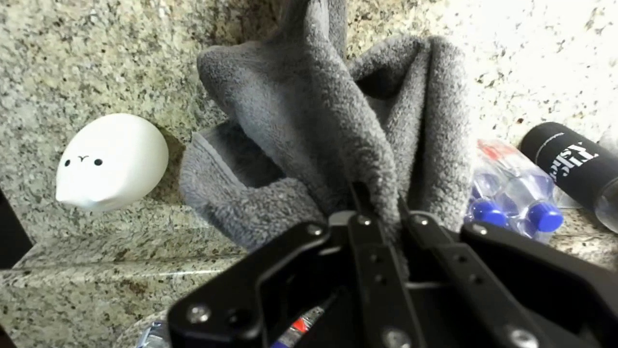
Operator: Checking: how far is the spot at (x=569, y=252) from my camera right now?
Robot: The spot at (x=569, y=252) sits 19.9 inches from the camera.
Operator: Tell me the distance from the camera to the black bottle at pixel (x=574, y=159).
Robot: In camera coordinates, the black bottle at pixel (x=574, y=159) has a depth of 17.7 inches.
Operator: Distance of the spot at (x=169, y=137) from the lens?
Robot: The picture puts the spot at (x=169, y=137) at a depth of 21.2 inches.
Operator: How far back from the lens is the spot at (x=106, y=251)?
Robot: The range from the camera to the spot at (x=106, y=251) is 22.9 inches.
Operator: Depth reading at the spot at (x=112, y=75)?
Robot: The camera's distance to the spot at (x=112, y=75) comes out to 19.5 inches.
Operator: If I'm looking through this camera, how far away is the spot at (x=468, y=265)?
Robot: From the lens, the spot at (x=468, y=265) is about 3.8 inches away.
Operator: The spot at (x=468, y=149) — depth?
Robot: From the lens, the spot at (x=468, y=149) is about 6.2 inches away.
